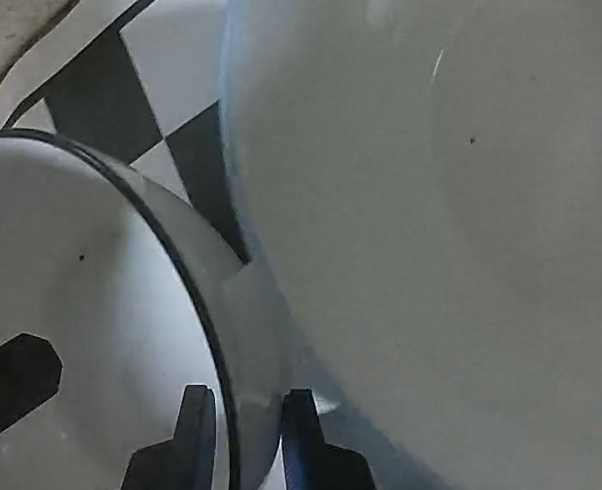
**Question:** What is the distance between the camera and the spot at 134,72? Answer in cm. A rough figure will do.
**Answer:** The camera is 17 cm from the spot at 134,72.

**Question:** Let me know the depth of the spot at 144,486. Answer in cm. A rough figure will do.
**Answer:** I'd estimate 8 cm.

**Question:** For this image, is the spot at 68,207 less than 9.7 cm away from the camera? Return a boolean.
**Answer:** false

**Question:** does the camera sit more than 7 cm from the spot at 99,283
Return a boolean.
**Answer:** true

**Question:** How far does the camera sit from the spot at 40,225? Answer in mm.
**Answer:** Estimated at 153 mm.

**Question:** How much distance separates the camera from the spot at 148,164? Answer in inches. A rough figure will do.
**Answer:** That's 7 in.

